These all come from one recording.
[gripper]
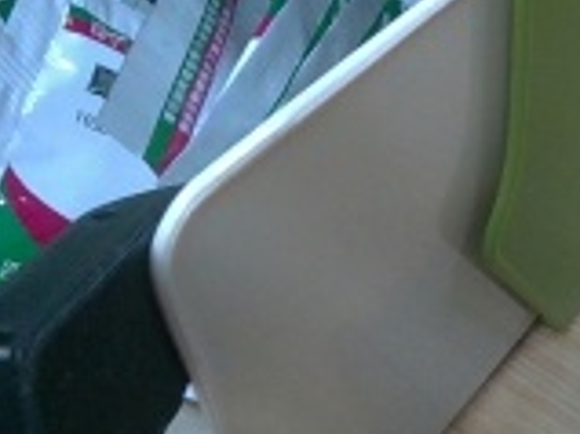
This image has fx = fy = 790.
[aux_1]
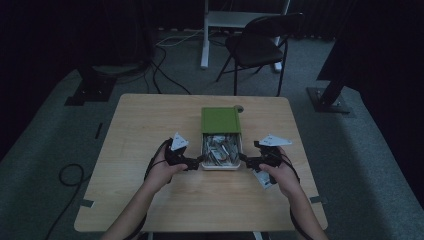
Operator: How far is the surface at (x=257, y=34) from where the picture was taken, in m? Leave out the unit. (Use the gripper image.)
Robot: 0.171
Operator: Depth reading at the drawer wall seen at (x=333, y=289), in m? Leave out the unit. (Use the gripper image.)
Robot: 0.102
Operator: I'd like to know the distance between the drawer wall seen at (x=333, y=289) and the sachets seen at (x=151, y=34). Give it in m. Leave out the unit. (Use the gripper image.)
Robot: 0.085
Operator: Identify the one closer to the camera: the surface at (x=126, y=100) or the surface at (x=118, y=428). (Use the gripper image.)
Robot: surface at (x=118, y=428)
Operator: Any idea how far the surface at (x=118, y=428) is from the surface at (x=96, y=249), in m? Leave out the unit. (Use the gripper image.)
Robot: 0.017
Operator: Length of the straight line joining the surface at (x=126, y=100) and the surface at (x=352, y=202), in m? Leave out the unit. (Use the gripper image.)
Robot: 0.082
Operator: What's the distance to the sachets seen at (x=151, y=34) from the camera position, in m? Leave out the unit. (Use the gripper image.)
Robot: 0.165
